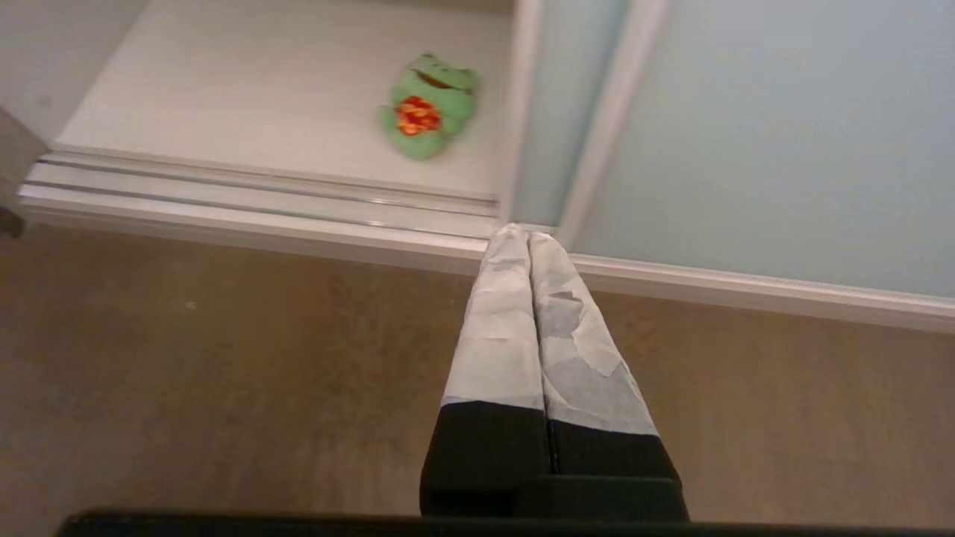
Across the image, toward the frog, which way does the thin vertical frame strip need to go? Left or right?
left
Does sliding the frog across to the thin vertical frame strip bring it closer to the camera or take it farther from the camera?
closer
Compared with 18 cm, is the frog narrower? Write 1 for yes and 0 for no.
1
